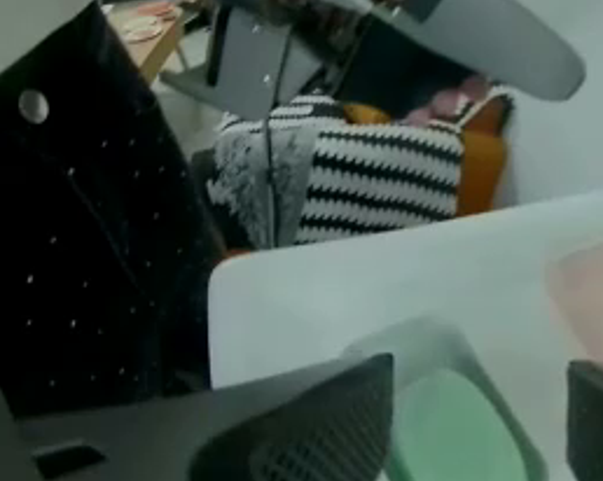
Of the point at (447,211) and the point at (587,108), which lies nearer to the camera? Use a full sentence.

Looking at the point at (447,211) and the point at (587,108), the camera sits closer to the point at (587,108).

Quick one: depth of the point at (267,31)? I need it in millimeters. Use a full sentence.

Measured from the camera, the point at (267,31) is 134 millimeters away.

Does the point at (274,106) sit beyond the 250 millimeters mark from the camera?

No.

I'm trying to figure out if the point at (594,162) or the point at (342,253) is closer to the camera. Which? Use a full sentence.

Of the point at (594,162) and the point at (342,253), the camera is closer to the point at (342,253).

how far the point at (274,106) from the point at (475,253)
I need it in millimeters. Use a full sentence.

The distance separating the point at (274,106) and the point at (475,253) is roughly 170 millimeters.

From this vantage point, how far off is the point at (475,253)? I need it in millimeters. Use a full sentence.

Looking through the camera, the point at (475,253) is about 231 millimeters away.

